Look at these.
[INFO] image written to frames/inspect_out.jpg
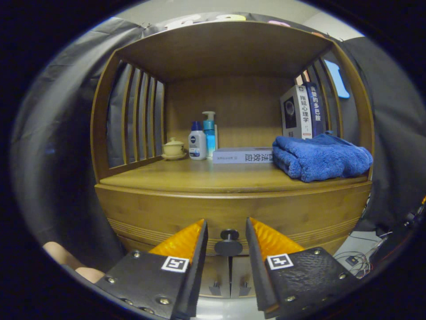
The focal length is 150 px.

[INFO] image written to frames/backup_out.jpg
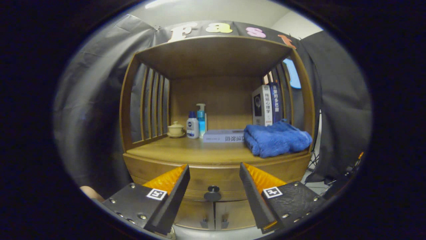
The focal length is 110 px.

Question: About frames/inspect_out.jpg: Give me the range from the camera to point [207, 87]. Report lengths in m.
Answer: 0.509

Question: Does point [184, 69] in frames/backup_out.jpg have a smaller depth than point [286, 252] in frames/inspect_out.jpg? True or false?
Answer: False.

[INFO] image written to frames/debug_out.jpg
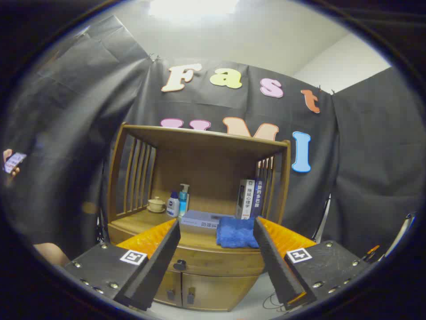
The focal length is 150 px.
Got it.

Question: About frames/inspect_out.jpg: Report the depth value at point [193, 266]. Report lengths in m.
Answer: 0.063

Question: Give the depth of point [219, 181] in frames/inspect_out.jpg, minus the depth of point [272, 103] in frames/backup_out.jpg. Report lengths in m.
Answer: -0.158

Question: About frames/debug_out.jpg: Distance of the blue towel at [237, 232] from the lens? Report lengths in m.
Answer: 0.382

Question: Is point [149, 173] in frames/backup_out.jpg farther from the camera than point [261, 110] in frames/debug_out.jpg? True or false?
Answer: False.

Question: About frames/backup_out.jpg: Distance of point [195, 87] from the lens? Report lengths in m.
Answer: 0.566

